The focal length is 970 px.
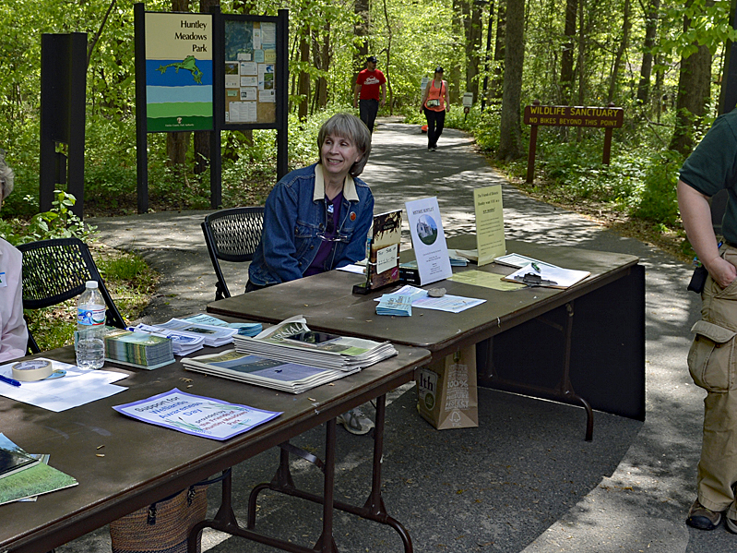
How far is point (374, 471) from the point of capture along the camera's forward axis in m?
3.34

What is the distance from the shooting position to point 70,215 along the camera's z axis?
6.04m

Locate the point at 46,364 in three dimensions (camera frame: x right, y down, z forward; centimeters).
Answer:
(-94, 26, 275)

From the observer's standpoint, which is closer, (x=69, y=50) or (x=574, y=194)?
(x=69, y=50)

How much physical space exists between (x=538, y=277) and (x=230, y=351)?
1746 millimetres

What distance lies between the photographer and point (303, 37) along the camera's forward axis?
19.2 meters

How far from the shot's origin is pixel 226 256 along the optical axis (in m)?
5.03

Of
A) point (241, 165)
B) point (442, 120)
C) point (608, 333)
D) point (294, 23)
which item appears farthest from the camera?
point (442, 120)

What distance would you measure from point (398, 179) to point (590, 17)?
8349 mm

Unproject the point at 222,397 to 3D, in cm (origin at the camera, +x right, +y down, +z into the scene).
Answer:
(-39, 32, 255)

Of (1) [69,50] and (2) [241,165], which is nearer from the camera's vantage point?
(1) [69,50]

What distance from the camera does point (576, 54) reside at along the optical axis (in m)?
23.1

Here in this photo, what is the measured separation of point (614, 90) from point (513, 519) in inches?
842

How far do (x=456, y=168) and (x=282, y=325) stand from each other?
14.4 metres

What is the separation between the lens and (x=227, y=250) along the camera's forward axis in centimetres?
501

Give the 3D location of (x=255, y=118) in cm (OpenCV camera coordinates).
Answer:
(-127, -176, 1076)

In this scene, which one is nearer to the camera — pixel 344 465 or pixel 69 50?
pixel 344 465

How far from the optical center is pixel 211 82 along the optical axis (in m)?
10.2

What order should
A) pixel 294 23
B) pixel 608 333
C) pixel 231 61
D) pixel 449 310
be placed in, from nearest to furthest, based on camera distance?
pixel 449 310
pixel 608 333
pixel 231 61
pixel 294 23

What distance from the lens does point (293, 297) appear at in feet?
12.8

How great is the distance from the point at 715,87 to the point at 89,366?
23.6 m

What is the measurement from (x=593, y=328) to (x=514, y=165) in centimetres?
1290

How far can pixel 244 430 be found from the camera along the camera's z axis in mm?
2256
